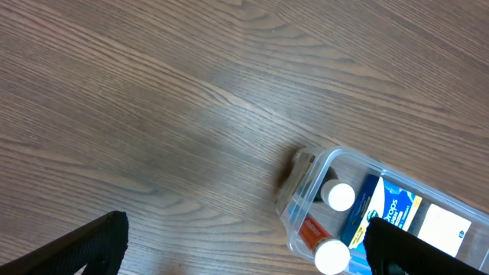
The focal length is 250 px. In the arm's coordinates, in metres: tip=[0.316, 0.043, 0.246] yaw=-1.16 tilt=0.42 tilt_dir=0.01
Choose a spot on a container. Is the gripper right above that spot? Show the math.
Container: pixel (298, 205)
Spot straight below the gripper: (212, 150)
Offset right in the picture ≈ 0.097 m
Offset up in the picture ≈ -0.058 m
Picture right, in the arm's axes = (cos(yaw), sin(yaw)) = (cos(-1.16), sin(-1.16)) = (0.399, -0.917)
Picture up, in the arm's axes = (-sin(yaw), cos(yaw)) = (0.917, 0.399)
Move = offset right * picture right + offset up * picture up = 0.097 * (0.399, -0.917) + (-0.058) * (0.917, 0.399) = (-0.014, -0.112) m
Goal = tip + move = (0.316, 0.043) + (-0.014, -0.112) = (0.302, -0.069) m
Distance to move = sqrt((-0.014)^2 + (-0.112)^2) = 0.113 m
Lined up (within 0.02 m)? 0.113 >= 0.02, so no
